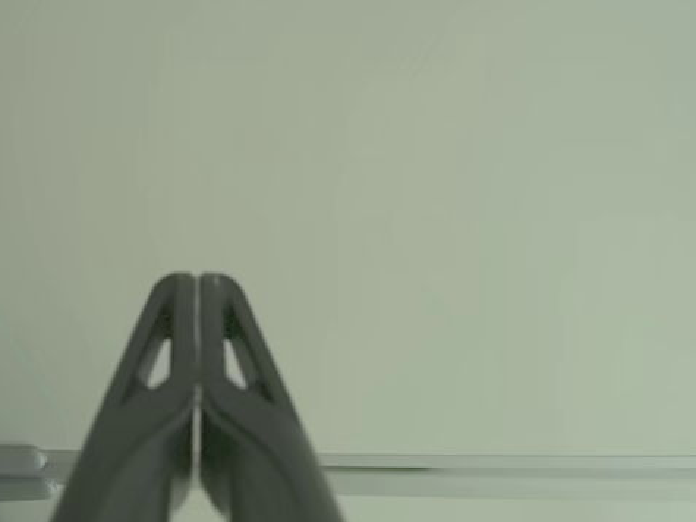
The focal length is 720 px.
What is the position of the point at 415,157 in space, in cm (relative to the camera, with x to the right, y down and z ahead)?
(5.6, -8.9, 63.5)

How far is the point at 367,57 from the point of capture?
22.70 inches

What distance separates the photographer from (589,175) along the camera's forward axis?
0.66 m

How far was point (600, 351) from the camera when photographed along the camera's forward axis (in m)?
0.79

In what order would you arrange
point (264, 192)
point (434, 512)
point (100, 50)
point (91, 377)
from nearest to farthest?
1. point (100, 50)
2. point (264, 192)
3. point (91, 377)
4. point (434, 512)

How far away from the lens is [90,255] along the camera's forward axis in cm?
66.1

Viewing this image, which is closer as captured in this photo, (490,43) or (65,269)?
(490,43)

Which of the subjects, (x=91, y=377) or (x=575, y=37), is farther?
(x=91, y=377)

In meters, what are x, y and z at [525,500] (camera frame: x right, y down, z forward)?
(0.209, 0.289, 0.928)

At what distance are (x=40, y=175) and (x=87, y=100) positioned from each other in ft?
0.29

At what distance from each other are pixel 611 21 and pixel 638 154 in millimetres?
123

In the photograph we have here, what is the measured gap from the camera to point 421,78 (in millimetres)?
592

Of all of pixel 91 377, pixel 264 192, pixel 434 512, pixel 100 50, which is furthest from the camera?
pixel 434 512

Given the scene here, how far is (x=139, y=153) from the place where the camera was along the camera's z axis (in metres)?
0.60

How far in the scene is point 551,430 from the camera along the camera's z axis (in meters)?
0.86

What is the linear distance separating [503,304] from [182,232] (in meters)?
0.32

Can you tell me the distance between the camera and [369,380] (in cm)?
79.8

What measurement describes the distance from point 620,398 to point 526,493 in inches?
6.85

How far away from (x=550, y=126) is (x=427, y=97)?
104mm

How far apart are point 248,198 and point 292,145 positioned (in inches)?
2.58

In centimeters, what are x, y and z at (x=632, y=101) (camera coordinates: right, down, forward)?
(21.8, -12.5, 61.8)

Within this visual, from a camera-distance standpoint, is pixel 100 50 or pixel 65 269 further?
pixel 65 269

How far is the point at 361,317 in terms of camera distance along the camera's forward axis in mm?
742
